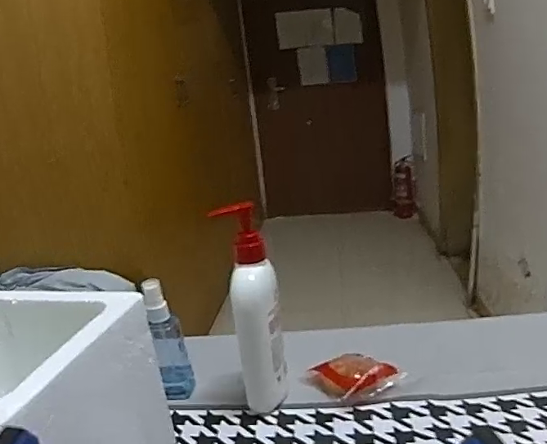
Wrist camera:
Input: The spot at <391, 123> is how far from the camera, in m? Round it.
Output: approx. 3.83 m
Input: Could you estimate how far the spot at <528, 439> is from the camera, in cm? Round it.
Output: approx. 37 cm
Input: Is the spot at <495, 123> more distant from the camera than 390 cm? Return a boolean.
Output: false
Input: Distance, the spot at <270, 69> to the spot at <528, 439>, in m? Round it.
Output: approx. 3.74 m
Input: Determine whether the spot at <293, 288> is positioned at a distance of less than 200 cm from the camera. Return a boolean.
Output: false
